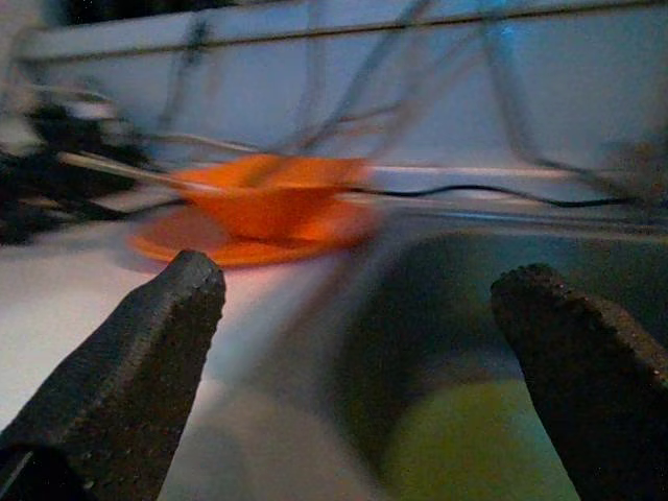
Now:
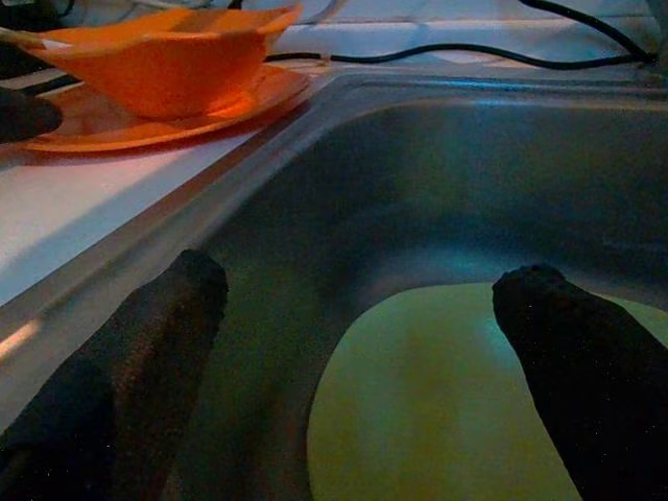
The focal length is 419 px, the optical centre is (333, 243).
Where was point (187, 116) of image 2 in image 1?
[278, 238]
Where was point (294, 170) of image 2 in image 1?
[373, 282]
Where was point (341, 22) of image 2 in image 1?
[383, 165]
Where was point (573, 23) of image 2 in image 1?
[567, 173]
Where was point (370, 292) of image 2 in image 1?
[419, 388]
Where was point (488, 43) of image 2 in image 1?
[502, 185]
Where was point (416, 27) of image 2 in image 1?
[444, 171]
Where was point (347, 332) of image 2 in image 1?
[403, 423]
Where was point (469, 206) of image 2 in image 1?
hidden
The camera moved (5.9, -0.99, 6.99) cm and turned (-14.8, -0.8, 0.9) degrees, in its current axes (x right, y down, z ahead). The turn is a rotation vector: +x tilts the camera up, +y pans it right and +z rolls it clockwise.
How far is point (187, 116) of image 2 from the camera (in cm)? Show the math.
Match in image 1: (278, 238)
Lens distortion: small
Corrected for the turn = (278, 238) rotated by (14.8, 0.8, -0.9) degrees = (281, 128)
Parallax in x = 281 − 187 = 94 px
Pixels from centre = 281 − 333 = -52 px
Depth = (focal length × move right − pixels from centre × move ahead) / parallax = (419 × 5.9 − (-52) × 6.99) / 94 = (2472.1 − (-363.48)) / 94 = 2835.58 / 94 = 30.2 cm
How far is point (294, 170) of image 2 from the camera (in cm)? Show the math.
Match in image 1: (373, 282)
Lens distortion: small
Corrected for the turn = (373, 282) rotated by (14.8, 0.8, -0.9) degrees = (379, 172)
Parallax in x = 379 − 294 = 85 px
Pixels from centre = 379 − 333 = 46 px
Depth = (focal length × move right − pixels from centre × move ahead) / parallax = (419 × 5.9 − 46 × 6.99) / 85 = (2472.1 − 321.54) / 85 = 2150.56 / 85 = 25.3 cm
